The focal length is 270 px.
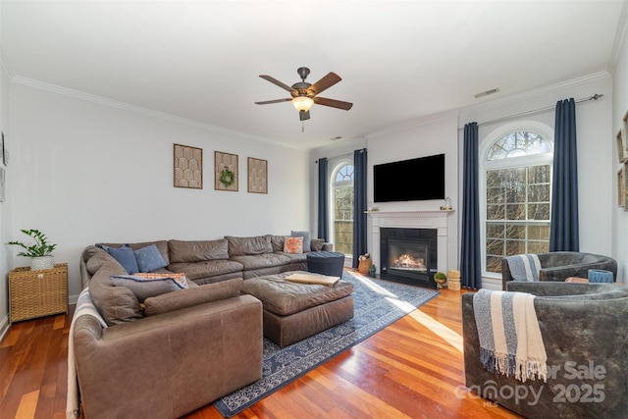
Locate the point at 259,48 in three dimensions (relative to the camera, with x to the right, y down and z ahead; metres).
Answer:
(-0.54, -1.59, 2.68)

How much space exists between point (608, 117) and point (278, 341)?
180 inches

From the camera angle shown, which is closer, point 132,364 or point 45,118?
point 132,364

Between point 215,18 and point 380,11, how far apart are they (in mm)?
1373

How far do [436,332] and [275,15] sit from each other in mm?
3347

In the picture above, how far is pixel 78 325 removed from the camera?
1379mm

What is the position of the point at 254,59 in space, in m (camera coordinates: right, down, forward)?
(-0.63, -1.59, 2.87)

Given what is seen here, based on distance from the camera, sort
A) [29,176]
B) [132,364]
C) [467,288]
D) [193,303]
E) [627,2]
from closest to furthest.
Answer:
[132,364] → [193,303] → [627,2] → [29,176] → [467,288]

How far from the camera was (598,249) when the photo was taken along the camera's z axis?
10.9ft

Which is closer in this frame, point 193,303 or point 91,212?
point 193,303

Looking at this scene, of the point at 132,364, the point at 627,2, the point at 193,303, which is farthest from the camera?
the point at 627,2

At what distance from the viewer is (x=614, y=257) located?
311cm

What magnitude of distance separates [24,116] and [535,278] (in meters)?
6.38

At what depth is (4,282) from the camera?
296cm

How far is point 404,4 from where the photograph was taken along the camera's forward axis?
2152 millimetres

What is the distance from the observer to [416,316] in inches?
129

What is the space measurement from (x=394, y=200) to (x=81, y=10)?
15.7 feet

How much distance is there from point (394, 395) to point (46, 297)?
3873 millimetres

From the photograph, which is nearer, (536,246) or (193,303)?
(193,303)

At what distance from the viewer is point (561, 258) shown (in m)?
3.11

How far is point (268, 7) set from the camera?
2158 mm

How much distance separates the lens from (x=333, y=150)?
21.5 feet

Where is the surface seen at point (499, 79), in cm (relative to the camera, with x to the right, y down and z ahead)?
(232, -161, 338)
